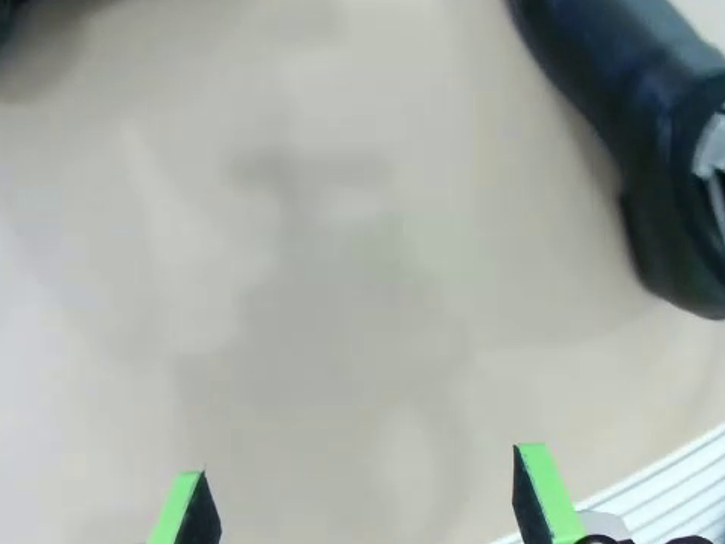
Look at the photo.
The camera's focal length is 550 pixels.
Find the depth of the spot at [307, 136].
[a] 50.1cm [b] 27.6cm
[b] 27.6cm
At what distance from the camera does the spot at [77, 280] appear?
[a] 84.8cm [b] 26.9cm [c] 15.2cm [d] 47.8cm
[b] 26.9cm
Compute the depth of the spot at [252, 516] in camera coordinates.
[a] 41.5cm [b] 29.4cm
[b] 29.4cm
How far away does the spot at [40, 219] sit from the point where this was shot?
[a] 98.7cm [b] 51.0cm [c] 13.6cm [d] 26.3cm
[d] 26.3cm
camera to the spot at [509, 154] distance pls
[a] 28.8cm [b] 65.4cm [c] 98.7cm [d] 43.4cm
[a] 28.8cm
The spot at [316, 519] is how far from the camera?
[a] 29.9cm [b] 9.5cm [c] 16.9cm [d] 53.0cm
[a] 29.9cm
